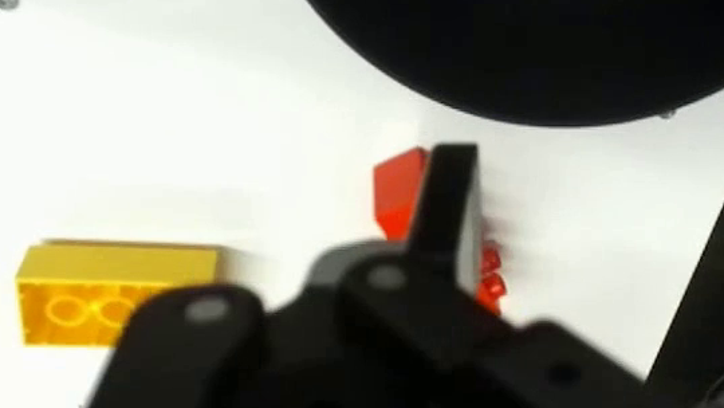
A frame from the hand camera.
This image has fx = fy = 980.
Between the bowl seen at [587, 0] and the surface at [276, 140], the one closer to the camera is the bowl seen at [587, 0].
